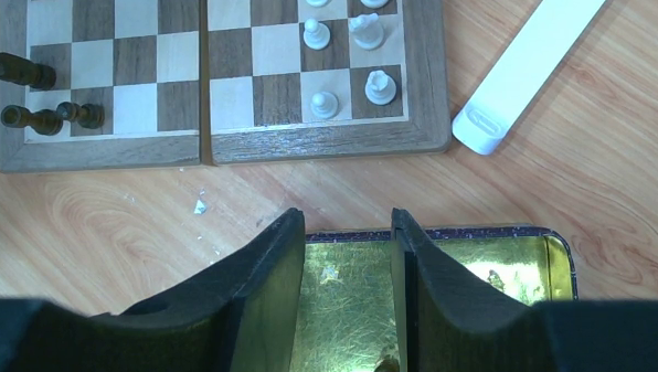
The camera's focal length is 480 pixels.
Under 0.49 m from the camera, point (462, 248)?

yes

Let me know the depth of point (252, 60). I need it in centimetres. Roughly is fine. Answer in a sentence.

In this image, the depth of point (252, 60) is roughly 29 cm.

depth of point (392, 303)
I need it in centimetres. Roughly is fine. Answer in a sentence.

Point (392, 303) lies at roughly 30 cm from the camera.

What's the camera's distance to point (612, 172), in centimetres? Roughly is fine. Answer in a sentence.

Seen from the camera, point (612, 172) lies at a depth of 27 cm.

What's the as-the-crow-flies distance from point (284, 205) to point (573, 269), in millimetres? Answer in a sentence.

The 3D distance between point (284, 205) and point (573, 269) comes to 174 mm.

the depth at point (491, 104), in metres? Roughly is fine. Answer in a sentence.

Looking through the camera, point (491, 104) is about 0.27 m away.

